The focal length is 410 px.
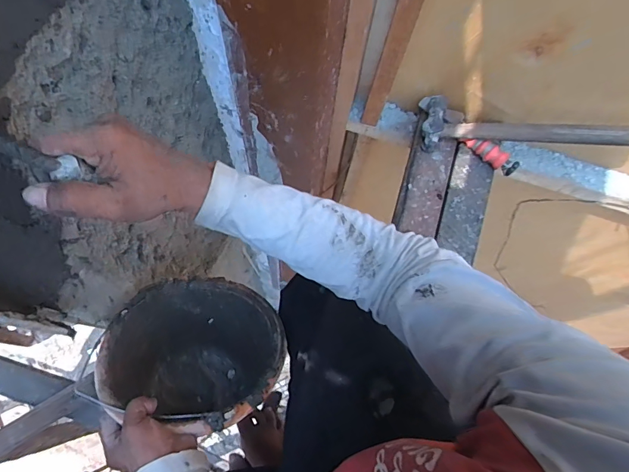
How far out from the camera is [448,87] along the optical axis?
74.7 centimetres

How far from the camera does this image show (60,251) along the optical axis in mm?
451

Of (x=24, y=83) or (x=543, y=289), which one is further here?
(x=543, y=289)

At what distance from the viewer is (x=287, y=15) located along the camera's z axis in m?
0.497

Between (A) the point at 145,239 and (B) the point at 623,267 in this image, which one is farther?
(B) the point at 623,267

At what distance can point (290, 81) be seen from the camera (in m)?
0.600

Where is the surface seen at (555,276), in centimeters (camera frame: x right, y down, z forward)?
(77.3, 13.0, 138.5)

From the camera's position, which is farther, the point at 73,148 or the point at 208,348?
the point at 208,348

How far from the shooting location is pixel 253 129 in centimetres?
75.8

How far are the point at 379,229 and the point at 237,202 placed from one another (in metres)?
0.139

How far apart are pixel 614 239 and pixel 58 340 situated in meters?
2.794

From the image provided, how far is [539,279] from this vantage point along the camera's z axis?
1.450m

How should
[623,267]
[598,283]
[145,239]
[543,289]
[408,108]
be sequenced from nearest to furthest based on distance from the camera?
[145,239]
[408,108]
[623,267]
[598,283]
[543,289]

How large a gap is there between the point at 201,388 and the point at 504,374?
1.802 feet

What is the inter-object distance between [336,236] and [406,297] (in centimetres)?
8.1

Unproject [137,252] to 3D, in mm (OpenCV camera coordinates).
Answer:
(-289, 28, 642)

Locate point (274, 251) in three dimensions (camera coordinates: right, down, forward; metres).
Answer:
(-0.039, 0.015, 0.387)

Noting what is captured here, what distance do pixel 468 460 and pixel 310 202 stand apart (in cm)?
23.0

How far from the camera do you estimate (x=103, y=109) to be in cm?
44.2

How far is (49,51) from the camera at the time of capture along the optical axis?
34.2 cm

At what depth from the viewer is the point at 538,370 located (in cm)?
25.9

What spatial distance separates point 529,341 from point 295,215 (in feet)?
0.660

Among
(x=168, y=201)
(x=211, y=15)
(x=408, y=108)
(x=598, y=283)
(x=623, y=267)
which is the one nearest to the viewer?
(x=168, y=201)
